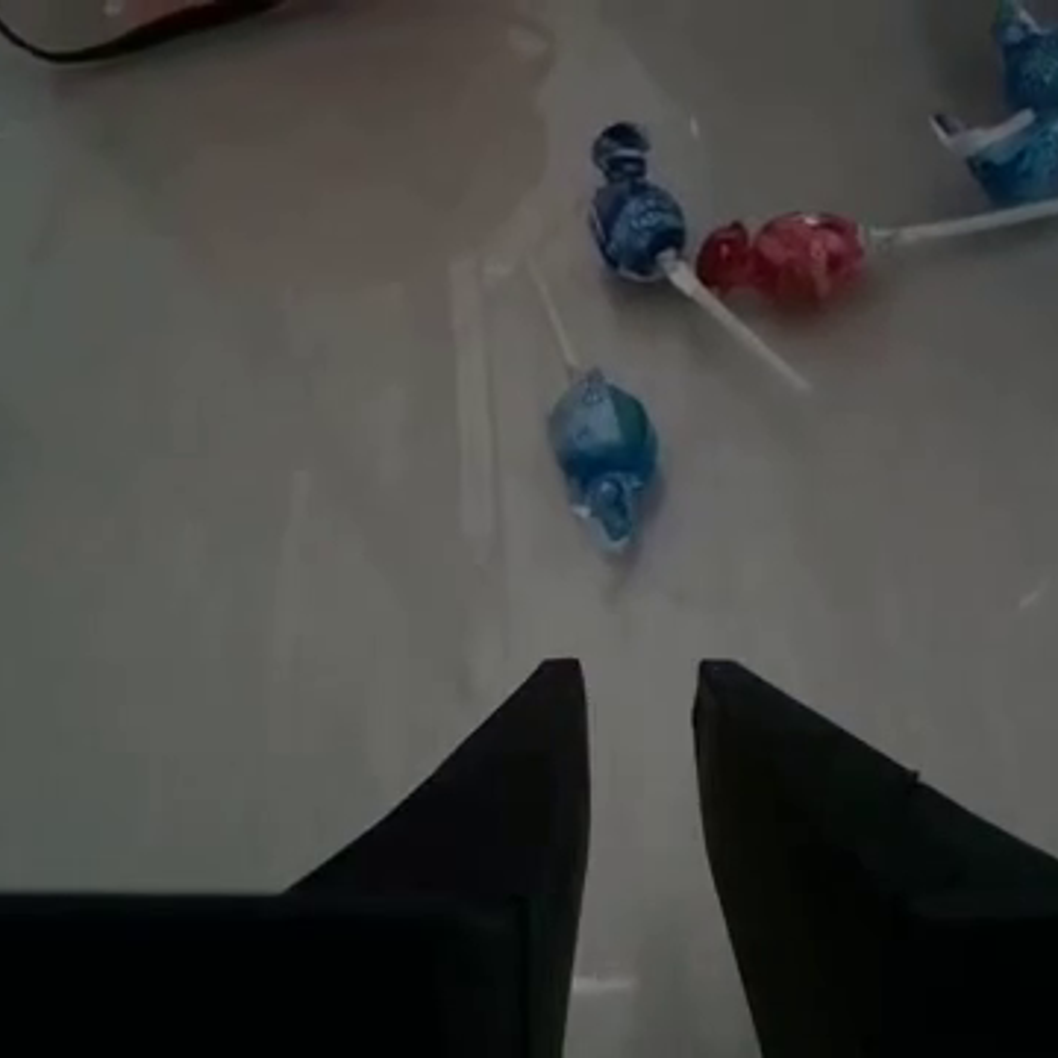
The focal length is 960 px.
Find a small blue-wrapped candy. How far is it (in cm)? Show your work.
Pixel: (603, 442)
Edge pixels: (581, 375), (636, 533)
Size in pixels = sqrt((636 - 581)^2 + (533 - 375)^2) = 167 px
Physical size ≈ 3.3 cm
Distance from the camera = focal length * physical size / size in pixels = 960 * 3.3 / 167 = 19.0 cm
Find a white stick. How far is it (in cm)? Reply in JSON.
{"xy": [677, 268], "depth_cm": 20.7}
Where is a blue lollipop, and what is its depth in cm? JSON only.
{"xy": [639, 221], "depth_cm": 21.0}
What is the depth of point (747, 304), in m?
0.21
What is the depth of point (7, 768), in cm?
18.3
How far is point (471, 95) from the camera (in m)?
0.28
